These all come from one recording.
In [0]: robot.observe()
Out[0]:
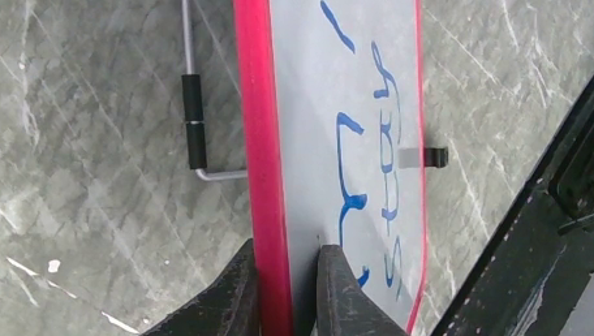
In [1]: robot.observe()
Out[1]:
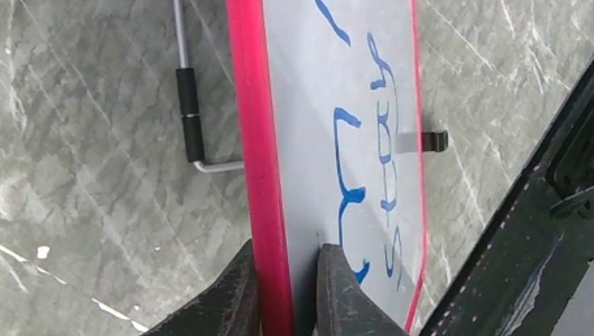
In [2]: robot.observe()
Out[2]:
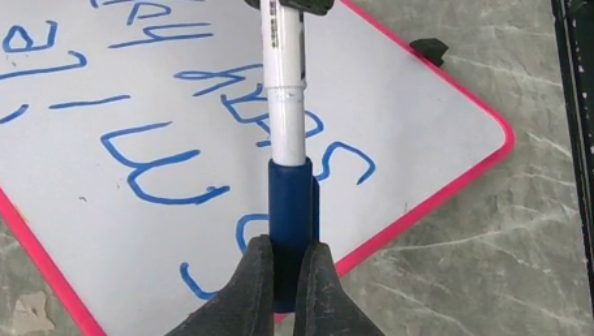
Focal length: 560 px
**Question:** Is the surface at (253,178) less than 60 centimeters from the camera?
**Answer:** yes

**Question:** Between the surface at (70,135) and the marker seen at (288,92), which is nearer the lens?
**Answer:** marker seen at (288,92)

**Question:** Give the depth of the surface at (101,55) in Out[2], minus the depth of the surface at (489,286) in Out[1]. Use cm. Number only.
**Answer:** -12.0

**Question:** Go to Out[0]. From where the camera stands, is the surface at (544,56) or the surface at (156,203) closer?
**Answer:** surface at (156,203)

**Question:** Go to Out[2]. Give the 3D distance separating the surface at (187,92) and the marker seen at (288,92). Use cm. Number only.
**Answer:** 19.8

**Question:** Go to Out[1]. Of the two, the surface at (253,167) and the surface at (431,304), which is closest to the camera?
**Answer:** surface at (253,167)

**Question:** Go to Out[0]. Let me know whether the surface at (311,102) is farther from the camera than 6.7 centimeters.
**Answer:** yes

